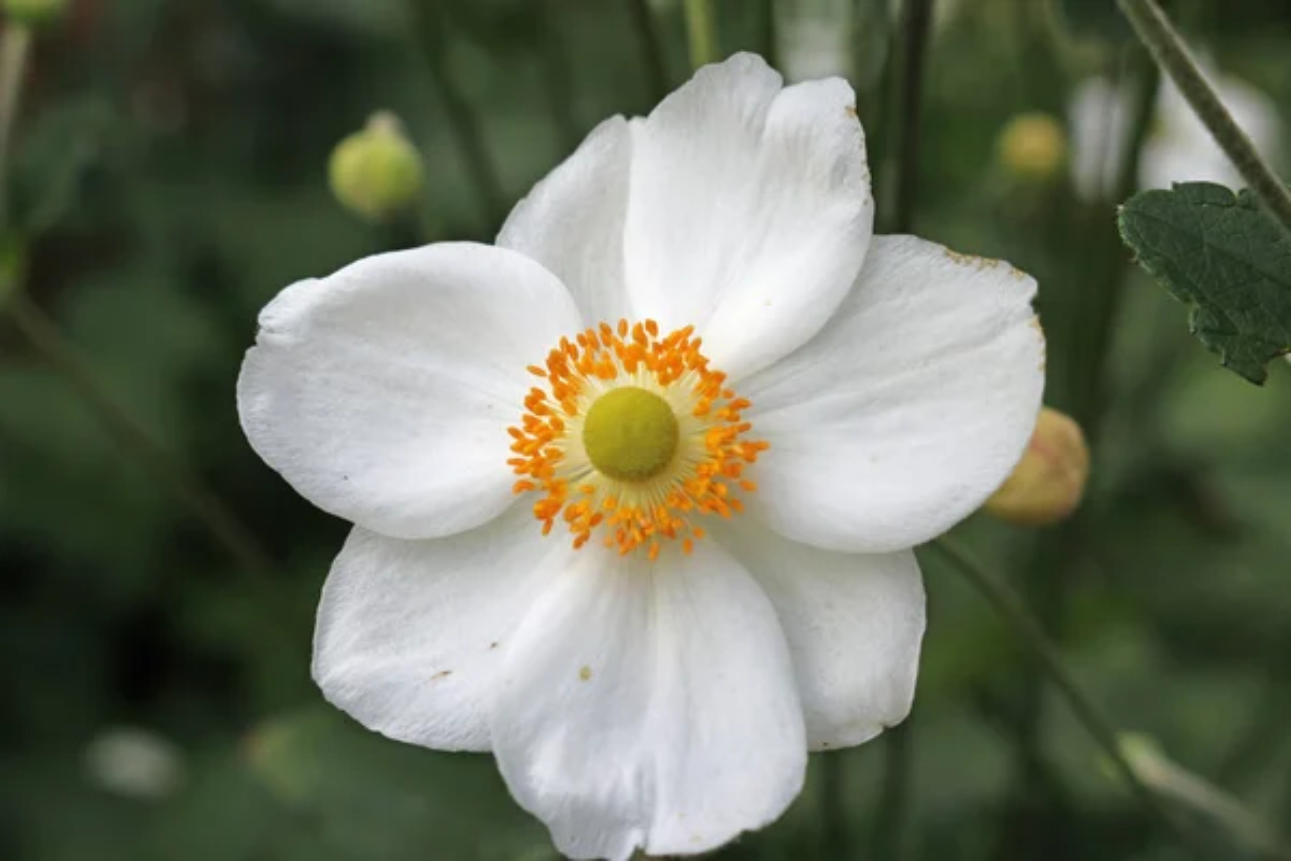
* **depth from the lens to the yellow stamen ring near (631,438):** 21.8 centimeters.
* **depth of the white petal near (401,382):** 22.1 centimeters.
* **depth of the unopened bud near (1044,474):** 21.7 centimeters.
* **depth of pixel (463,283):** 21.8 centimeters.
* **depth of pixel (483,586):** 22.1 centimeters.
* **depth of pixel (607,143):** 21.9 centimeters.
